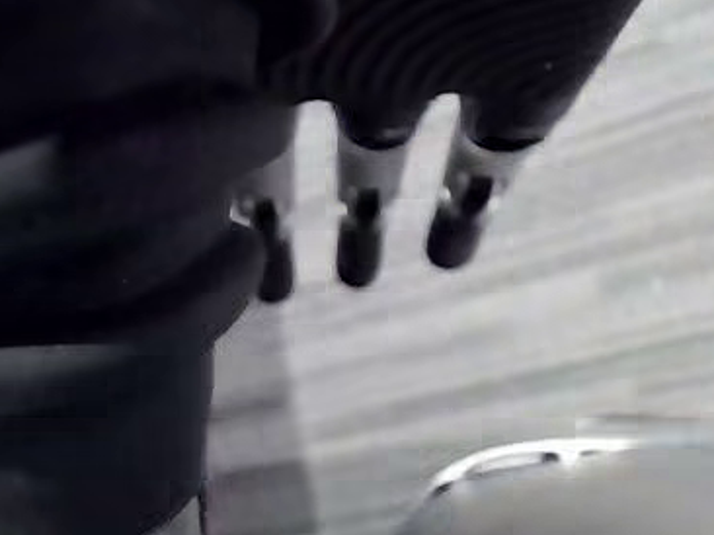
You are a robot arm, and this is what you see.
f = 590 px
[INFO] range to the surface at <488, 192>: 16.7 centimeters.
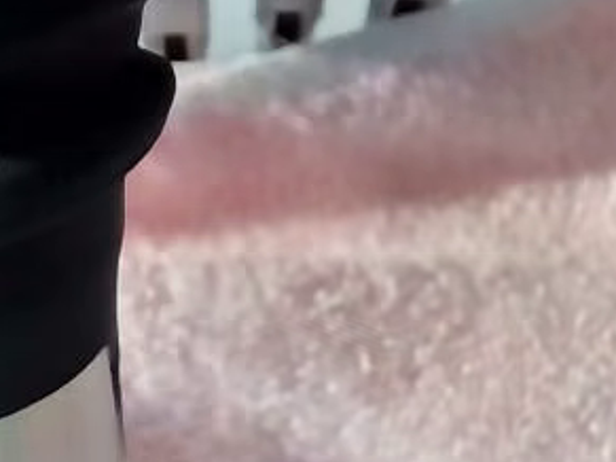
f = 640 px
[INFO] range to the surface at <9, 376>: 6.4 centimeters.
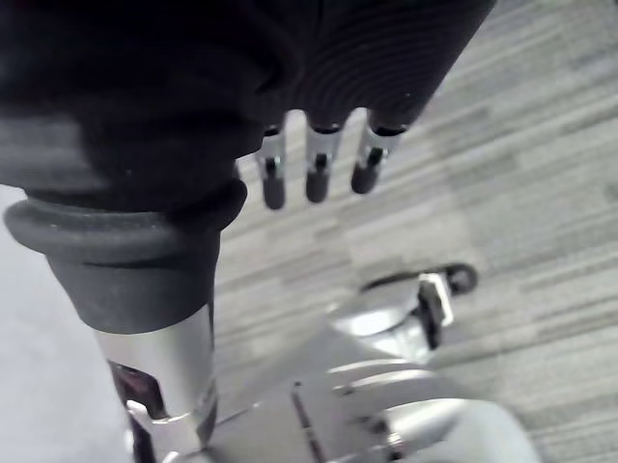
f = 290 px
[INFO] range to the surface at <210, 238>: 6.1 centimeters.
